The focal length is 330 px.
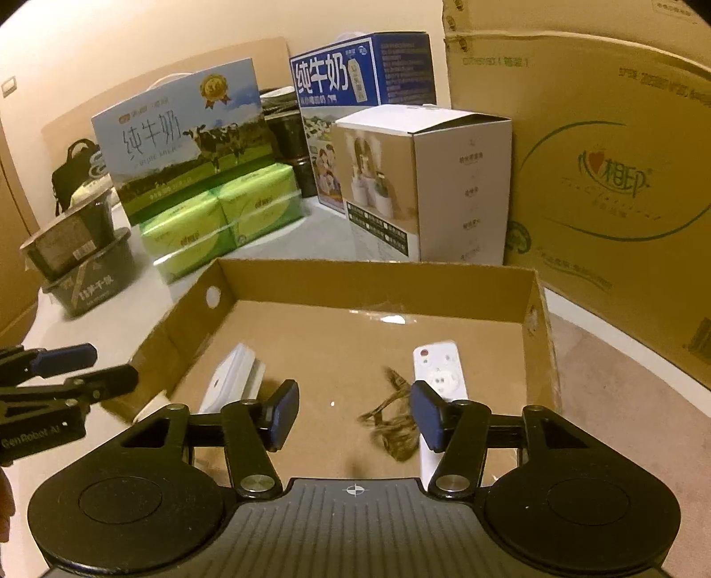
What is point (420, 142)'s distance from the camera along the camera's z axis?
0.721 feet

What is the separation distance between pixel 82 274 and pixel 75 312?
0.081 metres

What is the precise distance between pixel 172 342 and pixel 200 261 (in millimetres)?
213

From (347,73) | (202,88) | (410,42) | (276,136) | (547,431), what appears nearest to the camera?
(547,431)

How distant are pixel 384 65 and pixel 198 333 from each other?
0.354 metres

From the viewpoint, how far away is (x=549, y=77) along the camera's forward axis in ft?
0.650

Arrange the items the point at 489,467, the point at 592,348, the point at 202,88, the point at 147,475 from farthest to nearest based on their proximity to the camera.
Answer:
the point at 202,88
the point at 592,348
the point at 489,467
the point at 147,475

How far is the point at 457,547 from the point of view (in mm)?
41

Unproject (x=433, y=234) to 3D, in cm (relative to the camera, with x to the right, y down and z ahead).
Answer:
(6.7, -6.2, 27.4)

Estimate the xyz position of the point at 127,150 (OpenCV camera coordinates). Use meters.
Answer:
(-0.337, -0.232, 0.366)

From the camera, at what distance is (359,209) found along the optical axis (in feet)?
1.085

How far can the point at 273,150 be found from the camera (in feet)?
1.665

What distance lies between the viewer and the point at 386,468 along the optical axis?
212mm

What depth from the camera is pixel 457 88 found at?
287mm

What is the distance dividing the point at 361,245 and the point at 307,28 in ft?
4.977

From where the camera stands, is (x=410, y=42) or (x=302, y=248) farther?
(x=302, y=248)

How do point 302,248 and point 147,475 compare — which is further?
point 302,248

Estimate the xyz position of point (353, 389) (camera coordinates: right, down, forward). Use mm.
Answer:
(-1, 68, 269)

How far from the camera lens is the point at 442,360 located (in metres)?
0.262

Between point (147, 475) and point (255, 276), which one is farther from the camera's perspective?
point (255, 276)

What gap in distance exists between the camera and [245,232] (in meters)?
0.492

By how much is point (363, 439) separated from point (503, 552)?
0.671 ft

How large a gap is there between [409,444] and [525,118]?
30.1cm
